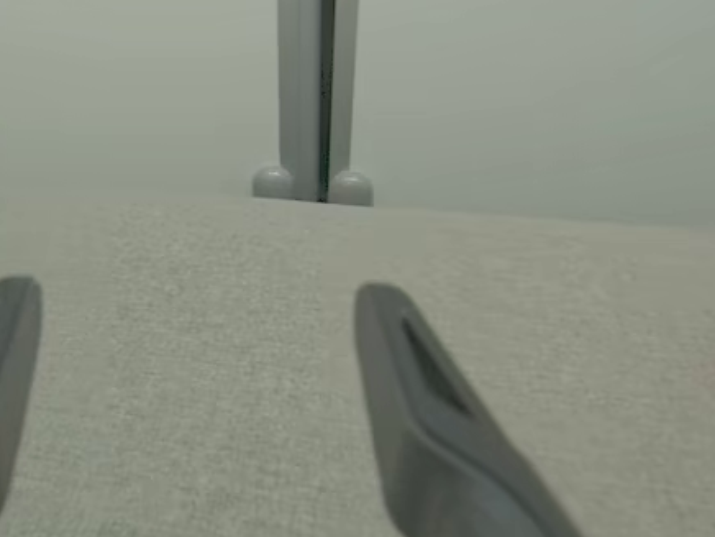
Please tell me the depth of point column 266, row 17 as seen from the camera.
(1) 1074 millimetres (2) 664 millimetres (3) 410 millimetres (4) 1738 millimetres
Answer: 2
I'd like to know the distance between point column 504, row 238 and point column 223, row 192.
(1) 390 millimetres (2) 192 millimetres
Answer: 1
depth check: point column 504, row 238 vs point column 141, row 143, which is farther
(1) point column 504, row 238 (2) point column 141, row 143
Answer: 2
What's the depth of point column 263, row 51 in this frame?
(1) 230 millimetres (2) 679 millimetres (3) 395 millimetres
Answer: 2
Distance, point column 266, row 17 to point column 428, row 30?
(1) 132 millimetres (2) 53 millimetres (3) 84 millimetres
Answer: 1
Find the distance between point column 223, row 192 and the camera.
(1) 1121 millimetres (2) 504 millimetres (3) 752 millimetres (4) 1671 millimetres
Answer: 3
How far are point column 263, row 51 and point column 141, row 143 from each other?
(1) 695 millimetres (2) 149 millimetres (3) 69 millimetres (4) 322 millimetres
Answer: 2
Say the depth of point column 76, row 243.
(1) 390 millimetres (2) 271 millimetres (3) 562 millimetres (4) 809 millimetres
Answer: 1
